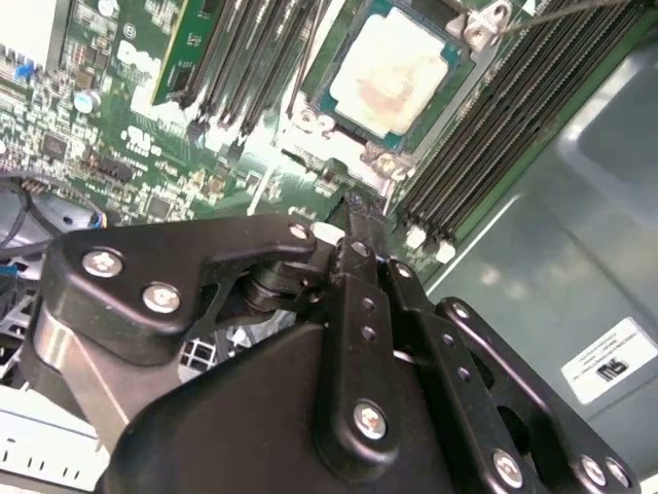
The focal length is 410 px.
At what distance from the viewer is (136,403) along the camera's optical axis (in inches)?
2.42

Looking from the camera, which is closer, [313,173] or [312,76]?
[312,76]

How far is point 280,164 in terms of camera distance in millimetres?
215

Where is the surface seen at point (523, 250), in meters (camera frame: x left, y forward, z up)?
(-0.095, 0.196, -0.003)

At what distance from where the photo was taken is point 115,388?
6.2 centimetres

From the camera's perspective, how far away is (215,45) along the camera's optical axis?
0.592 feet

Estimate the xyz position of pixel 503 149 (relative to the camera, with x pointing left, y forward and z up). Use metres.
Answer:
(-0.090, 0.208, 0.049)

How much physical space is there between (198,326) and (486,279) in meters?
0.162

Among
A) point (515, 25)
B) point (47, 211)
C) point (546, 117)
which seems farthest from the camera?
point (47, 211)

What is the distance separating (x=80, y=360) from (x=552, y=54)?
213 millimetres

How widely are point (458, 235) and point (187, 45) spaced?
16.6cm

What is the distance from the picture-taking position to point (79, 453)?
0.220m

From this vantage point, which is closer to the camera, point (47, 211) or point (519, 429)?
point (519, 429)

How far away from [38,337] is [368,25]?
0.164 m

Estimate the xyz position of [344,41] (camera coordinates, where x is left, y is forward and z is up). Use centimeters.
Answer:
(-0.8, 18.1, 9.1)

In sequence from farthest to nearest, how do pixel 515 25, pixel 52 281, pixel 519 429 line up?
pixel 515 25 > pixel 519 429 > pixel 52 281

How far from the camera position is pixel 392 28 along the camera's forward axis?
17.3 centimetres

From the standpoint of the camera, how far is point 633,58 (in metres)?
0.185

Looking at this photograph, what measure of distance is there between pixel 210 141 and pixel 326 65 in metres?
0.064

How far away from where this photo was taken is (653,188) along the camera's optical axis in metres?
0.151

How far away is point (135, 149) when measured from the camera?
211 mm

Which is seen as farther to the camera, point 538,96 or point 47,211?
point 47,211

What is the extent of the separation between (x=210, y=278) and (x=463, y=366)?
58 mm
